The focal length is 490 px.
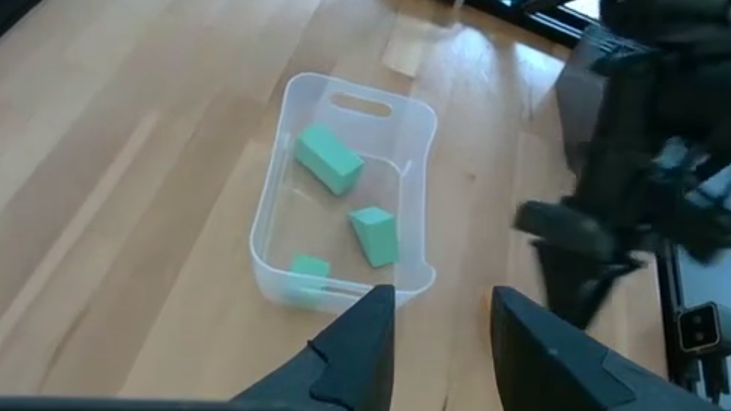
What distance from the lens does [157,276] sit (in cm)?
39.6

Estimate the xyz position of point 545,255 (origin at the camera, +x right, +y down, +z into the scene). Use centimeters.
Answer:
(13.4, 3.7, 35.3)

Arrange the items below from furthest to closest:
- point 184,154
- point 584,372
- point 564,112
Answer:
point 564,112 > point 184,154 > point 584,372

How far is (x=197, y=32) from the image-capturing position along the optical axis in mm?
553

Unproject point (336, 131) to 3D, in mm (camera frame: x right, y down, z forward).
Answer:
(-28, -73, 490)

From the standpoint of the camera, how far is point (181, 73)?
0.514 metres

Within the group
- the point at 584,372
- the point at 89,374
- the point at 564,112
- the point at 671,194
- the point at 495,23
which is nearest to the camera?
the point at 584,372

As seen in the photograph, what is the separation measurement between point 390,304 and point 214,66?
0.496 metres

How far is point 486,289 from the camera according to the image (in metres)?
0.468

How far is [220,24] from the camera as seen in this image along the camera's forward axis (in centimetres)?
56.8

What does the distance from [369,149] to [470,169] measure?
12.2 centimetres

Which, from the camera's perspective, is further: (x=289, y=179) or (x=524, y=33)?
(x=524, y=33)

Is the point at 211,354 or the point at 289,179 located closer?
the point at 211,354

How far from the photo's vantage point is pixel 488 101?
24.35 inches

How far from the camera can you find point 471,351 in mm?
428

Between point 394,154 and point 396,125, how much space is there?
0.148 ft

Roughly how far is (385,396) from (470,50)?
0.646m

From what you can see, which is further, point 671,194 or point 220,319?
point 220,319

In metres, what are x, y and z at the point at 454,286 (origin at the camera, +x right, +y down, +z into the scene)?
(0.086, 0.078, 0.461)

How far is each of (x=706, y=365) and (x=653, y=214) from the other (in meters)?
0.236

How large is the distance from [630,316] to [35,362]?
0.532 metres

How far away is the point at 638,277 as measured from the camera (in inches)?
20.76

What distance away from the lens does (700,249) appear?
1.007 ft
